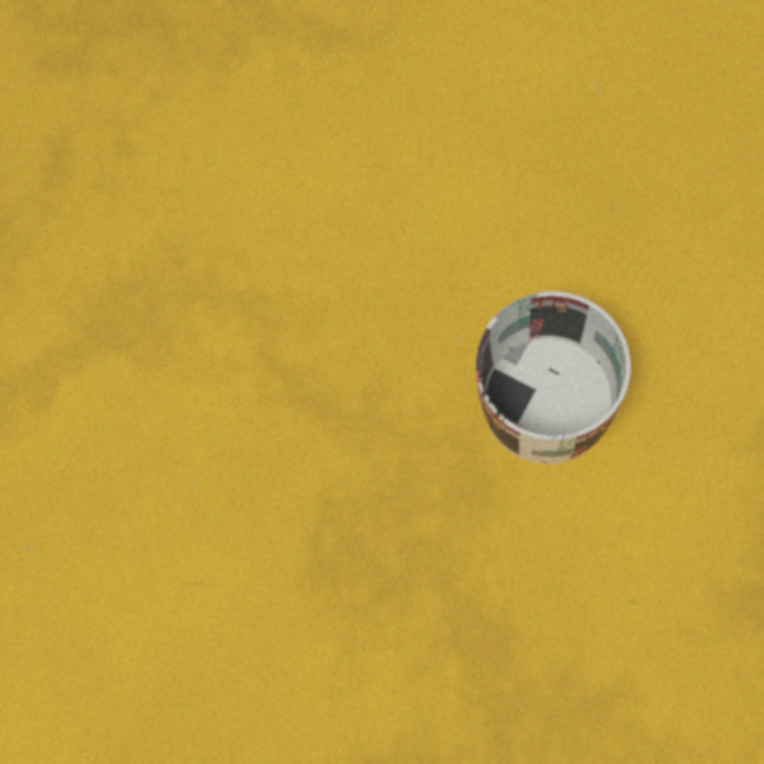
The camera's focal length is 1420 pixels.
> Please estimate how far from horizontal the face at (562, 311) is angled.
89°
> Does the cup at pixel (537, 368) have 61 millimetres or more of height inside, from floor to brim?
no
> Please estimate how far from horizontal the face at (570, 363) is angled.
0°
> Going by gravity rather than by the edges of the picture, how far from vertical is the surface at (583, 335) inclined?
4°
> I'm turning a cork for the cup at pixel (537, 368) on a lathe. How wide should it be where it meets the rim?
45 millimetres
